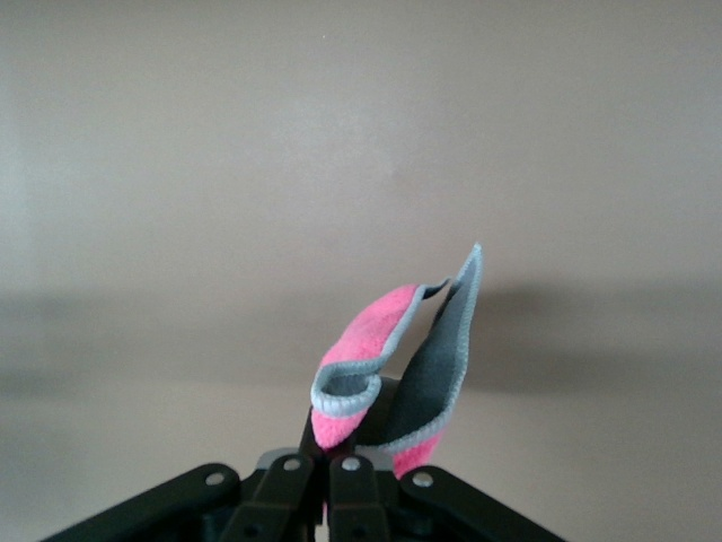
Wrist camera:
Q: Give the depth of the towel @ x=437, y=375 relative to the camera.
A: About 16.1 cm.
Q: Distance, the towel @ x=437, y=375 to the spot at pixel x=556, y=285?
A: About 30.7 cm.
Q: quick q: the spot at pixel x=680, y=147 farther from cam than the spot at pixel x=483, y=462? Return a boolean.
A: False
